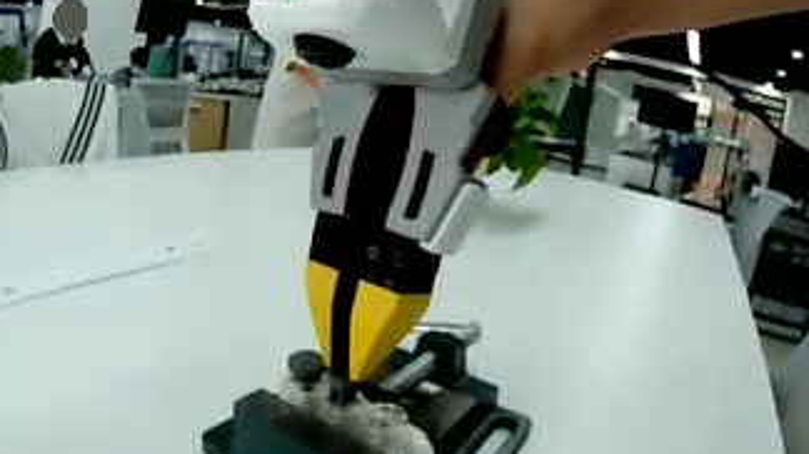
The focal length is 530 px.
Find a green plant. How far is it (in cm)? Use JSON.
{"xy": [533, 111], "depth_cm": 81.7}
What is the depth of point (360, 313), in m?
0.220
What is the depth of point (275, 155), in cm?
131.1
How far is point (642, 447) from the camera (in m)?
0.336
